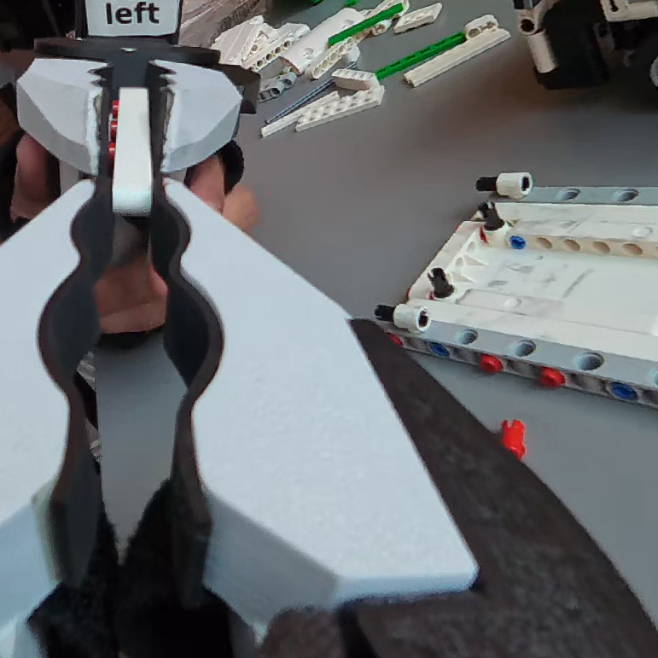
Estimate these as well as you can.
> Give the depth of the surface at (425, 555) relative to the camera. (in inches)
That's 2.9 in.
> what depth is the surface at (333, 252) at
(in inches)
Roughly 11.4 in.
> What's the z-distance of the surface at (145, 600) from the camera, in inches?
Depth: 7.6 in.
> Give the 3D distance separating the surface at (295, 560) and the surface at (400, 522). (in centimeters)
I'd say 1.2 cm.
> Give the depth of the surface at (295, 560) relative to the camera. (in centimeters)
Estimated at 6.9 cm.
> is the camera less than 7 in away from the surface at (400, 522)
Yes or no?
Yes
